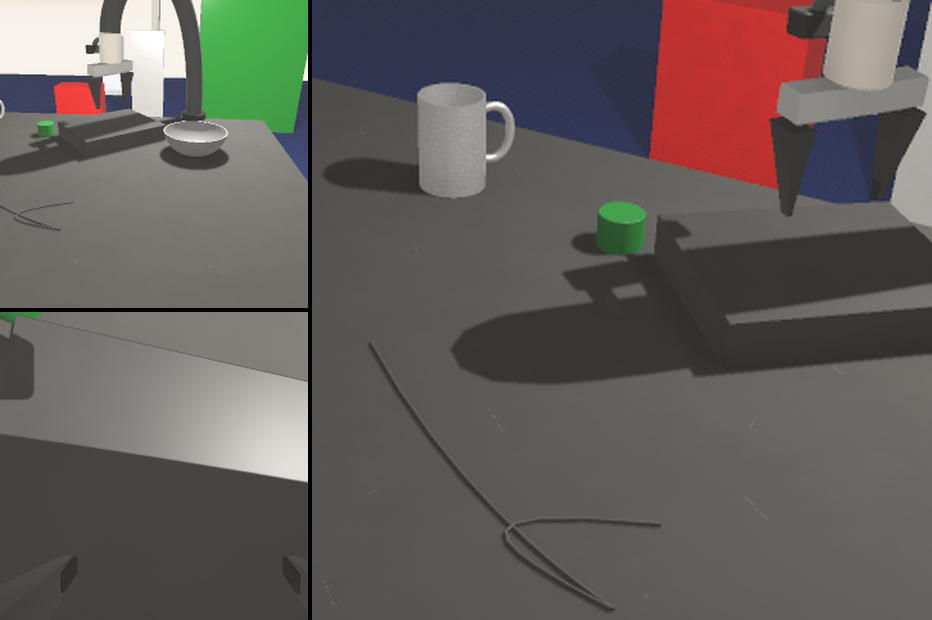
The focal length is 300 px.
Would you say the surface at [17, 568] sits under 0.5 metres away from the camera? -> yes
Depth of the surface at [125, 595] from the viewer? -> about 0.205 metres
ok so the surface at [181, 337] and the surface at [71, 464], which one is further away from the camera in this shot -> the surface at [181, 337]
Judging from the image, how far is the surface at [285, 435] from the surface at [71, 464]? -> about 0.137 metres
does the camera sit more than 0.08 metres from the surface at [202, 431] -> yes
